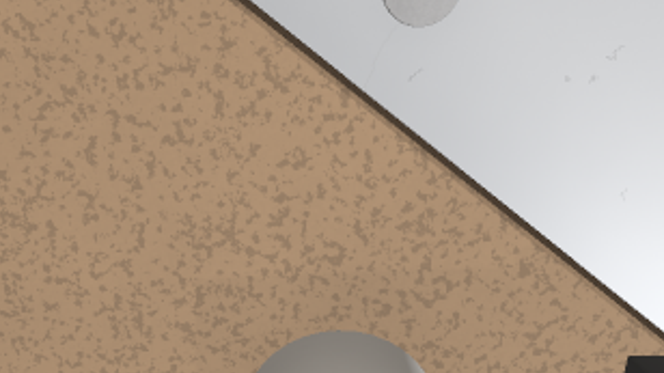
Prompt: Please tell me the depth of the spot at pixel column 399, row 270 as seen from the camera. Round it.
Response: 11 cm

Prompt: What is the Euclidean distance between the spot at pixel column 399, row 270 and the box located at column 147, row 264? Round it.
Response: 4 cm

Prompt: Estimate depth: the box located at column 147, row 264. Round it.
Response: 11 cm

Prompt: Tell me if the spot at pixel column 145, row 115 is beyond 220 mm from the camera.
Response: no

